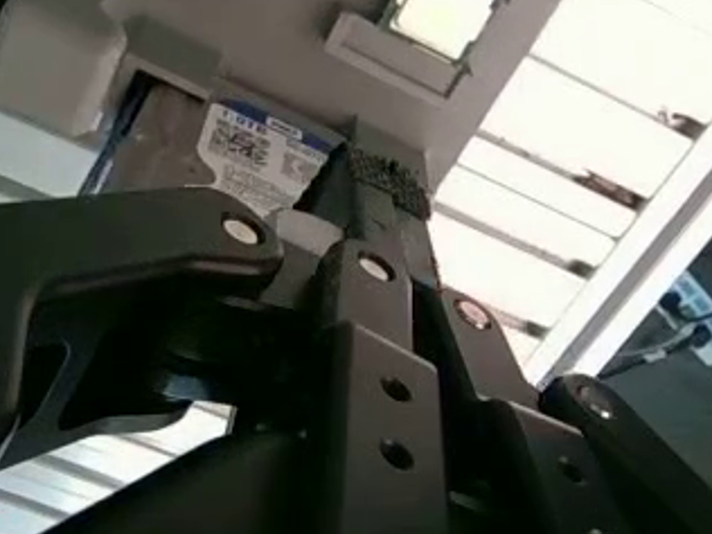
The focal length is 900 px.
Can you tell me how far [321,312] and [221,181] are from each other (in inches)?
7.25

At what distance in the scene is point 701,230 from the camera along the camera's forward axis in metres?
0.408

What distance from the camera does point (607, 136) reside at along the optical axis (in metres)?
0.385

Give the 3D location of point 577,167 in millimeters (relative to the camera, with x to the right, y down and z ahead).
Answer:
(96, -43, 394)

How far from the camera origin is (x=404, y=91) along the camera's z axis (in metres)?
0.362

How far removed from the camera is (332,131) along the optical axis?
1.211ft

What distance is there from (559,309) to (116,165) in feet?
0.798

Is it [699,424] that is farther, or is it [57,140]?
[699,424]

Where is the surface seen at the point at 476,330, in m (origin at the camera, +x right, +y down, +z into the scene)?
(0.017, 0.009, 0.130)

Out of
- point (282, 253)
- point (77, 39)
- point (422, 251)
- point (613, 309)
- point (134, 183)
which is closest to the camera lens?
point (282, 253)

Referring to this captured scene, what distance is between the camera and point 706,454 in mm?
1624

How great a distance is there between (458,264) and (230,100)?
138 millimetres

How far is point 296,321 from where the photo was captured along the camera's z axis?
11.5 centimetres

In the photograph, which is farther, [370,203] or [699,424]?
[699,424]

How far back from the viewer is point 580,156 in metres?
0.390

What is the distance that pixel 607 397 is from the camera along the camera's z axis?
12.9cm

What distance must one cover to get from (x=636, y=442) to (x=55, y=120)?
164mm

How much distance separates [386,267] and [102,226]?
0.148ft

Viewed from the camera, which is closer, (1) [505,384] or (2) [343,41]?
(1) [505,384]

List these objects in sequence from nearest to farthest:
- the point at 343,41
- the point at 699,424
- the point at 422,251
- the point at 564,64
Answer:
the point at 422,251 → the point at 343,41 → the point at 564,64 → the point at 699,424

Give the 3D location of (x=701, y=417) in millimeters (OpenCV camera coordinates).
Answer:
(596, 260, 1575)

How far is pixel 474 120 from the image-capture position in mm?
372
